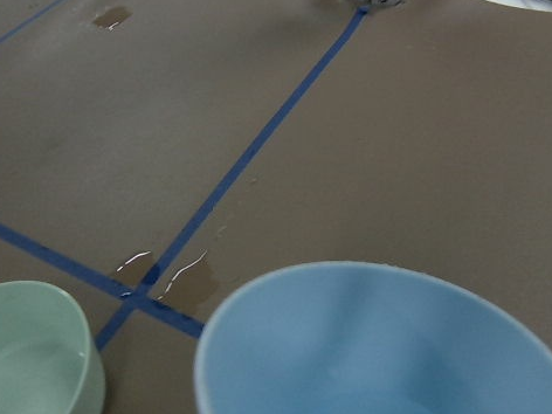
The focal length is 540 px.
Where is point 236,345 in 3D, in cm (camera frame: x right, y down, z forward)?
(-1.3, 4.5, 17.9)

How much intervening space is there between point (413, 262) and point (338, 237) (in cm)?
5.3

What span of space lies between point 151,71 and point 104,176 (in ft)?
0.499

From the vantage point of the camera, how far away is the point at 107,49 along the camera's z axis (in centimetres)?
61.1

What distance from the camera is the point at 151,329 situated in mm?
342

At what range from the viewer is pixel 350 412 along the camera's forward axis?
7.38 inches

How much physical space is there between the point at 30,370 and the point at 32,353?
1.0cm

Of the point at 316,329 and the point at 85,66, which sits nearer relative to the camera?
the point at 316,329

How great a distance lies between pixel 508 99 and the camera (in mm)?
416

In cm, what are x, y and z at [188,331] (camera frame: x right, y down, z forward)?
(-5.3, 7.6, 33.6)

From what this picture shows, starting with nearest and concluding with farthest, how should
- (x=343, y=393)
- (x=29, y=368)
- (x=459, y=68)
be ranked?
1. (x=343, y=393)
2. (x=29, y=368)
3. (x=459, y=68)

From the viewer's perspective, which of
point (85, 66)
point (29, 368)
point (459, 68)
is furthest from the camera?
point (85, 66)

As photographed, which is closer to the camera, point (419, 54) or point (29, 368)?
point (29, 368)

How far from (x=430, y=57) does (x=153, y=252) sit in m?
0.293

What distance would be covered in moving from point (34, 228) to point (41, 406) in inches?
6.25

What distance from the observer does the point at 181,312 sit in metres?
0.346

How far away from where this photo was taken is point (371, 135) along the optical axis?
42.1 centimetres

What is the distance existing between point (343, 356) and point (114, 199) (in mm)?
291

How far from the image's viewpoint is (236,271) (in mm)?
358

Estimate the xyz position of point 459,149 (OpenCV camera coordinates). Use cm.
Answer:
(13.5, -4.3, 39.0)

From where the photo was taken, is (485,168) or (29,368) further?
(485,168)

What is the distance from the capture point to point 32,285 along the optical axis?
323 mm

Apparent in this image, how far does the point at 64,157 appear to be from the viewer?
1.598ft
